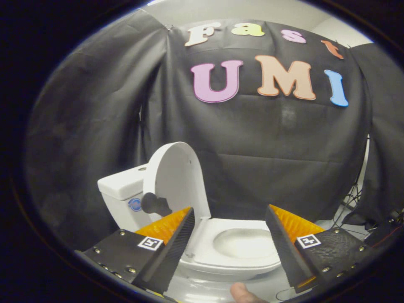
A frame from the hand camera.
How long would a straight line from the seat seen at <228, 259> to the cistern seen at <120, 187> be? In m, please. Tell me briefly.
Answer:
Estimated: 0.406 meters.
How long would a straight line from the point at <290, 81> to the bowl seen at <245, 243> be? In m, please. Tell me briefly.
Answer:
Looks like 1.008 meters.
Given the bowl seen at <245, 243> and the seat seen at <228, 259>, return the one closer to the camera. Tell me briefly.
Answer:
The seat is the nearer one.
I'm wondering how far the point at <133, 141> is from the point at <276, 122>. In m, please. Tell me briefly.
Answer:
Somewhere around 0.817 meters.
